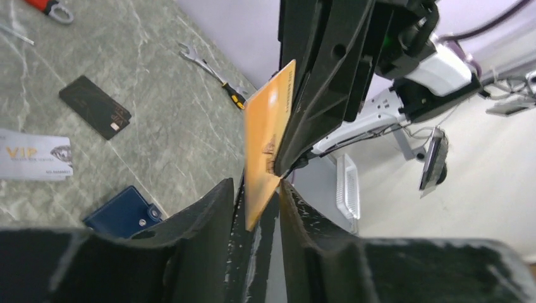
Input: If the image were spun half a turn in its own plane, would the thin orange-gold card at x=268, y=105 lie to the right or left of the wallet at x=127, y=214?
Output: Left.
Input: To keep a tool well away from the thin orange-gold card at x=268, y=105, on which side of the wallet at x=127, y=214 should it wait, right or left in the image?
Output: Left.
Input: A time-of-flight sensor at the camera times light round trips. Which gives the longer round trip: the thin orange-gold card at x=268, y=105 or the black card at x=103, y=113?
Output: The black card.
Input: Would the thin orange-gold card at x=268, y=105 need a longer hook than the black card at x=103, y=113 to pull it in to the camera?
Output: No.
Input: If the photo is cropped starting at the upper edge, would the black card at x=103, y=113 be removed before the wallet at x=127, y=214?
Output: Yes.
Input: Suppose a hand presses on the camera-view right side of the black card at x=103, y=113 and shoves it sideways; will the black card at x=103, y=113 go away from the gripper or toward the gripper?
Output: Away from the gripper.
